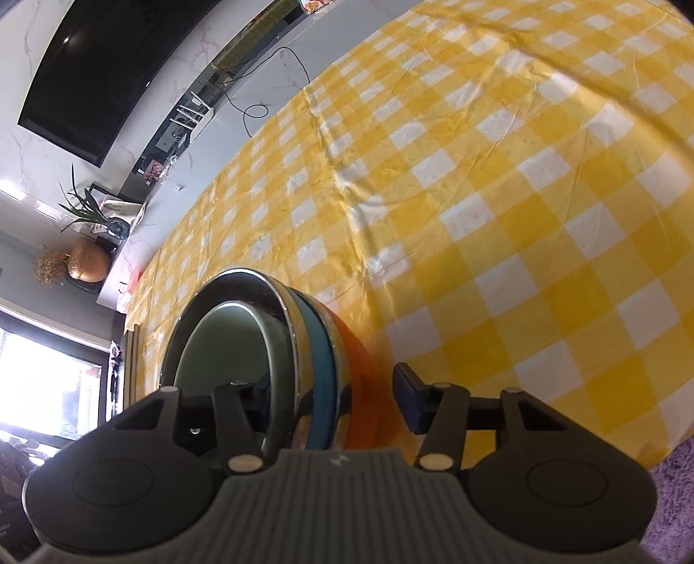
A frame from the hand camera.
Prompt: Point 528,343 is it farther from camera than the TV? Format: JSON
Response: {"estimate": false}

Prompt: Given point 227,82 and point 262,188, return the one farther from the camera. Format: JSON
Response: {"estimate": "point 227,82"}

